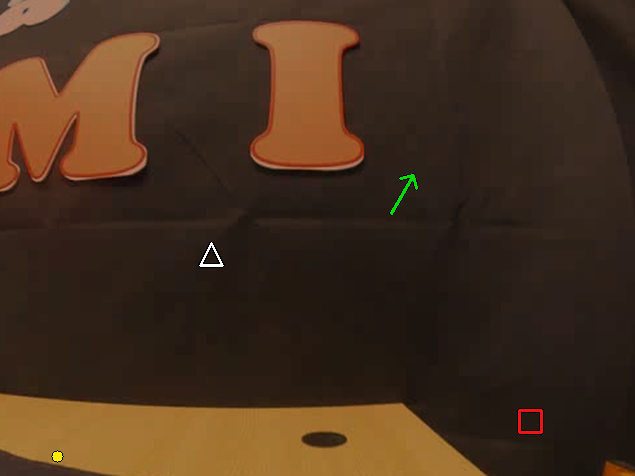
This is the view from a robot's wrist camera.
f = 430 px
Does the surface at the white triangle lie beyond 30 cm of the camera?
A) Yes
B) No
A
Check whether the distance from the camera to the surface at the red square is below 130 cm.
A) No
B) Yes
B
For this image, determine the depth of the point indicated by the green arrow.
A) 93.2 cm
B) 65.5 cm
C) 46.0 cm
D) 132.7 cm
B
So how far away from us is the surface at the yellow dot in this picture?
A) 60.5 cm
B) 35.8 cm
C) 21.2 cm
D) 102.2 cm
B
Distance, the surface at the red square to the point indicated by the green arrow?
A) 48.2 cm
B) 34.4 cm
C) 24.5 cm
A
